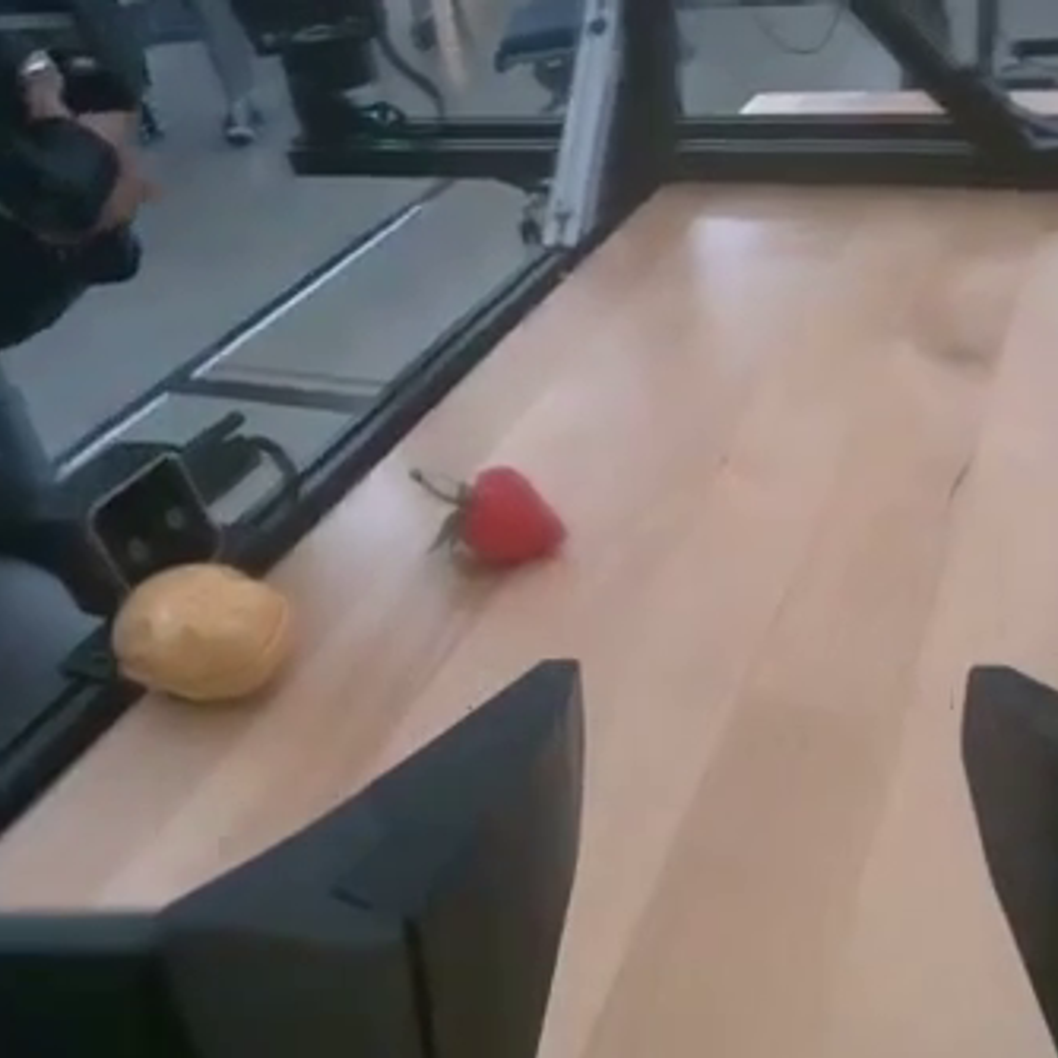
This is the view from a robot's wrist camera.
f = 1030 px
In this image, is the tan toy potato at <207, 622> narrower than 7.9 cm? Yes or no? yes
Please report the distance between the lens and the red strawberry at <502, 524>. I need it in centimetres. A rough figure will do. 35 cm
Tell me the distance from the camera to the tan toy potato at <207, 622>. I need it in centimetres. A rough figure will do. 31 cm
